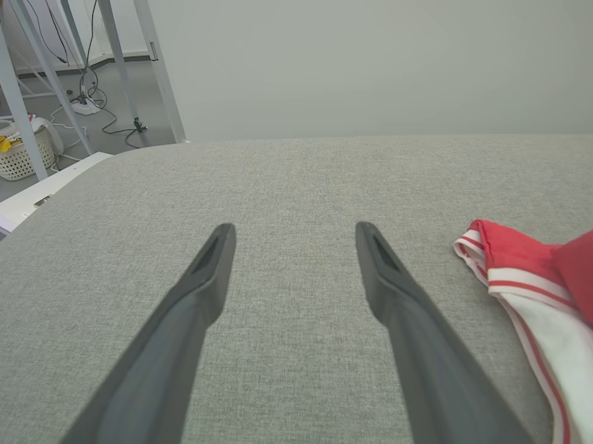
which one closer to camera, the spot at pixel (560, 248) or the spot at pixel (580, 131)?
spot at pixel (560, 248)
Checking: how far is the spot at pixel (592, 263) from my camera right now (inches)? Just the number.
6.6
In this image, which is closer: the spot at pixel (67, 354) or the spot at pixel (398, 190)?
spot at pixel (67, 354)
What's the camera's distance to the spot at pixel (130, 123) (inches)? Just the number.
56.3
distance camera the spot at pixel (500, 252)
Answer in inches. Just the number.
8.0
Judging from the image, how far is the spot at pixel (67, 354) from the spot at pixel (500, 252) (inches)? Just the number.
11.2
